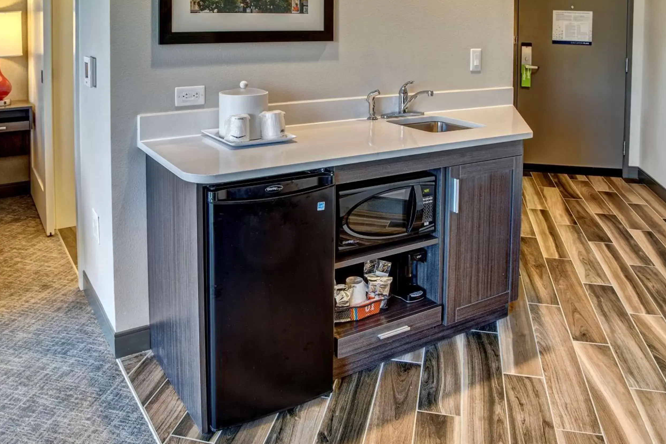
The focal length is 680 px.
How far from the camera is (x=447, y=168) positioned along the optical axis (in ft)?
8.62

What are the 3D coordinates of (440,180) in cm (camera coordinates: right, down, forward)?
(41, -16, 263)

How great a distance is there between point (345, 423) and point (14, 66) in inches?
147

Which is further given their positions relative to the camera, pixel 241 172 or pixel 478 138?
pixel 478 138

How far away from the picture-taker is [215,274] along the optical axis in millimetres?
2019

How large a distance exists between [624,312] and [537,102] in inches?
119

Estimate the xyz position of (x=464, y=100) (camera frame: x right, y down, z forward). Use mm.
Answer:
(635, -588, 3320)

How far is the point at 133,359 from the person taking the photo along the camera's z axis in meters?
2.63

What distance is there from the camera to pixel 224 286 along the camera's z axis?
2041 mm

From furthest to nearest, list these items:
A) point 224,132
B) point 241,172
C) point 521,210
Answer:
point 521,210 → point 224,132 → point 241,172

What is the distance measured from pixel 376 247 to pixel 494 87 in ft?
4.36

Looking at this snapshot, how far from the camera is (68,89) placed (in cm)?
394

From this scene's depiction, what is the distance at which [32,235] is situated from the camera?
13.4 ft

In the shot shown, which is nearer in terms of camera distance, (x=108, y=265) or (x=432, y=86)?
(x=108, y=265)

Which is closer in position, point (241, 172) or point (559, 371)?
point (241, 172)

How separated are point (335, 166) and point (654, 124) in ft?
12.7

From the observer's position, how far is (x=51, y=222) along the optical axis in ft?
13.3

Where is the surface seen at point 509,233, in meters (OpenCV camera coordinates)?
(0.74, 0.05, 2.89)

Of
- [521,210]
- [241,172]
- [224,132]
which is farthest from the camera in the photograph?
[521,210]

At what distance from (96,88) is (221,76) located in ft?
1.53

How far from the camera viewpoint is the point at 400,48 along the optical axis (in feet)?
9.95

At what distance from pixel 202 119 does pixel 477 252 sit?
1.21m

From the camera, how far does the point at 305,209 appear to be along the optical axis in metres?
2.15
